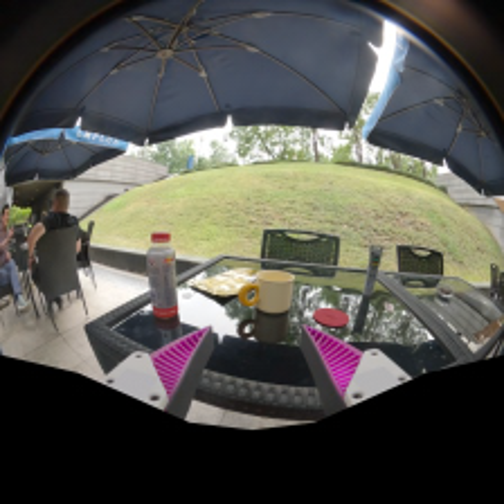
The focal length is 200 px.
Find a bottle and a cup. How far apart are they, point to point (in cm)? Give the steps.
Bottle: at (160, 271), depth ≈ 34.5 cm
Cup: at (271, 289), depth ≈ 41.5 cm
Difference in the image plane ≈ 21.8 cm
Depth difference = 41.5 - 34.5 = 7.0 cm
Distance = sqrt(difference in the image plane^2 + depth difference^2) = sqrt(21.8^2 + 7.0^2) = 22.9 cm
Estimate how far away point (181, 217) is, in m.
4.076
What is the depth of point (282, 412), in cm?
17.8
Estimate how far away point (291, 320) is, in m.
0.408
